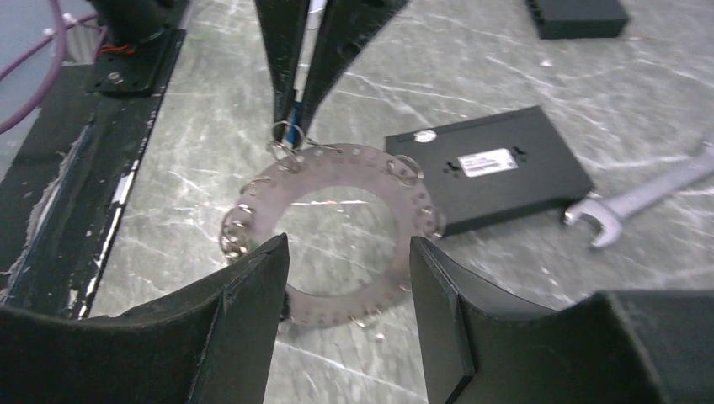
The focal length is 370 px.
The spanner lands on which side, left or right, if the image is flipped top-to-bottom?
Answer: right
Suppose the left side of the image were blacked out. Would the spanner be hidden?
Answer: no
